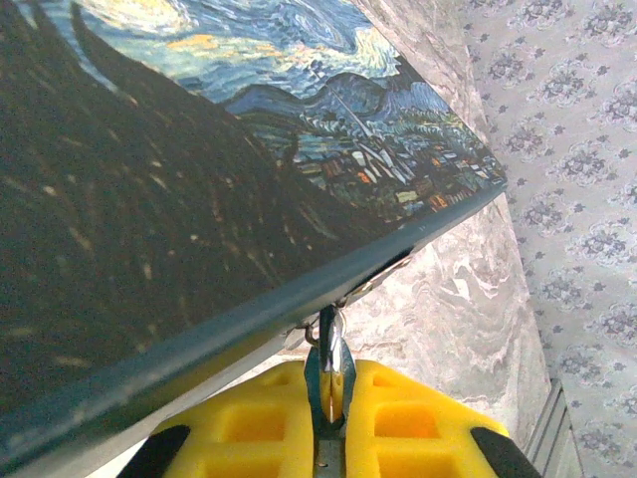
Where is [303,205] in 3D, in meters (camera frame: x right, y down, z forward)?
(-0.003, -0.006, 0.067)

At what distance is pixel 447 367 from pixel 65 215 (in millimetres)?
333

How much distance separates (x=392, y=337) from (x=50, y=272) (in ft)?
0.840

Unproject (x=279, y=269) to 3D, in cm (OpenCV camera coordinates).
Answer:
(-0.7, 0.4, 5.8)

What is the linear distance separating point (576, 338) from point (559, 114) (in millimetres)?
331

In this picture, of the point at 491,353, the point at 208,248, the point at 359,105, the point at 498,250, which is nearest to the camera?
the point at 208,248

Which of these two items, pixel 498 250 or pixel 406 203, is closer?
pixel 406 203

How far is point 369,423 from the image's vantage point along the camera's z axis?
6.4cm

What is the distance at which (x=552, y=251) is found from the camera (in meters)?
0.583

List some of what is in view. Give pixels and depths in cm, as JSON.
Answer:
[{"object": "thin metal strip", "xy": [328, 349], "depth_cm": 7.7}]

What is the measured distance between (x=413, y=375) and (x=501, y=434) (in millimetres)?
240

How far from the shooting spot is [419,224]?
84 millimetres

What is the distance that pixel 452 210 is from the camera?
0.096 m

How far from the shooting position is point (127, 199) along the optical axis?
0.165 ft

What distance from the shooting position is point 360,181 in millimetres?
79

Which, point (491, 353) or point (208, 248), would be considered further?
point (491, 353)

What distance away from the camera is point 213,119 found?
2.61 inches

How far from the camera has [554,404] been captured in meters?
0.547
